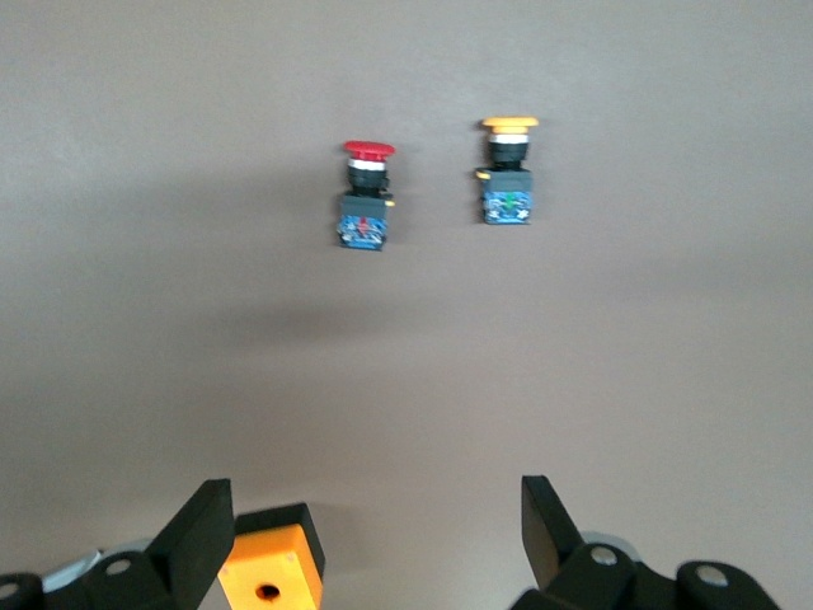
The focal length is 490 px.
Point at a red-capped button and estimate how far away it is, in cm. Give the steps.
Pixel: (365, 151)
Opposite edges: (344, 148), (392, 153)
Apparent span = √((392 - 344)² + (153 - 148)²) = 48 px
True span ≈ 3.4 cm
Distance = focal length × true span / apparent span = 490 × 3.4 / 48 = 34.7 cm
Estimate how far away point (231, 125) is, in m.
0.364
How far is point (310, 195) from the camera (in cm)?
38.2
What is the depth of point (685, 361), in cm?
43.9
